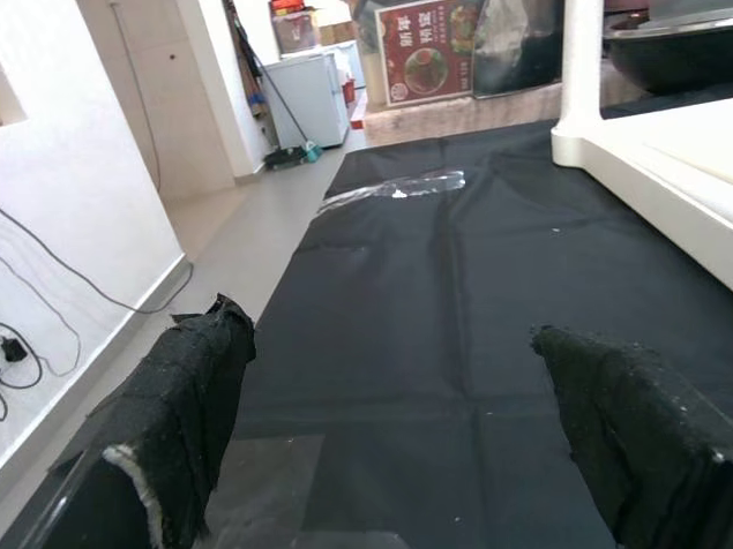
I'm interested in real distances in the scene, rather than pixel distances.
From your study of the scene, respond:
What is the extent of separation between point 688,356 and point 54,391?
144.0cm

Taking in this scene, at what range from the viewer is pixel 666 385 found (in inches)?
2.65

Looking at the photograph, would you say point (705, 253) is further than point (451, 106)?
No

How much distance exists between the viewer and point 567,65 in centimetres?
46.8

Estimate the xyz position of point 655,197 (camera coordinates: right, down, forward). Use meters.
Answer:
(0.216, -0.057, 0.347)

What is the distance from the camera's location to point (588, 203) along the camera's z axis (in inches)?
16.47

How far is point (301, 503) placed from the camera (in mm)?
214

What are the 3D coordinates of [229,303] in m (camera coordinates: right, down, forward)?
(-0.028, 0.006, 0.097)

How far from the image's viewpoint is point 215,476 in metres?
0.080

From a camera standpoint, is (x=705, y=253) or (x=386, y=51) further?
(x=386, y=51)

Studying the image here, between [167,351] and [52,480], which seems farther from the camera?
[167,351]

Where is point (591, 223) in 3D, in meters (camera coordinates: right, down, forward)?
(0.187, -0.043, 0.386)

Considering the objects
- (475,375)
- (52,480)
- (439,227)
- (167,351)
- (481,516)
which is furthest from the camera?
(439,227)

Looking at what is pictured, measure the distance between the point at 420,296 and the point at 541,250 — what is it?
0.106 m

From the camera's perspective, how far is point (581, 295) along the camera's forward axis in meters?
0.307

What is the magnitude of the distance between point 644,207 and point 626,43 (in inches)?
17.55

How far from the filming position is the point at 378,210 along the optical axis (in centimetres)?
49.4

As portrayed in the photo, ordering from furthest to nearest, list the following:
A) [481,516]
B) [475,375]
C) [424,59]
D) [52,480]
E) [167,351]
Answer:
[424,59] > [475,375] > [481,516] > [167,351] > [52,480]

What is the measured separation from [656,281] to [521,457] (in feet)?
0.552

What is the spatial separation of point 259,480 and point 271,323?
13.8 cm

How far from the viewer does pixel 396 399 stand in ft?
0.846

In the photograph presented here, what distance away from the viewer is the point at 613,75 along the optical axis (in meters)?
0.767

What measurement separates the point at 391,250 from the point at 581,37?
280 mm
